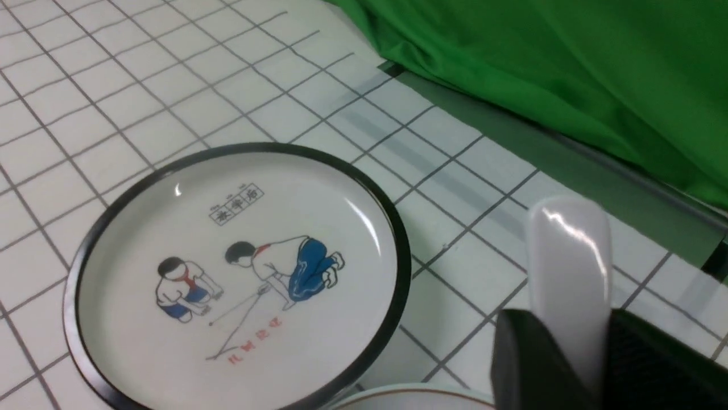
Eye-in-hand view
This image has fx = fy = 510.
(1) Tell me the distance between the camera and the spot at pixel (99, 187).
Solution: I'd say 0.359 metres.
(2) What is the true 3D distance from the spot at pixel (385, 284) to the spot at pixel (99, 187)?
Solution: Roughly 0.215 metres.
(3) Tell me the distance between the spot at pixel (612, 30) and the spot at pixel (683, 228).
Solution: Best guess: 0.134 metres.
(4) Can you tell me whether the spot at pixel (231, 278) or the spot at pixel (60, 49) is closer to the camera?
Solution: The spot at pixel (231, 278) is closer to the camera.
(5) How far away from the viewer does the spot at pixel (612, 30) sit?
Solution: Looks like 0.328 metres.
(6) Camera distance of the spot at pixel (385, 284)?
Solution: The depth is 0.293 metres.
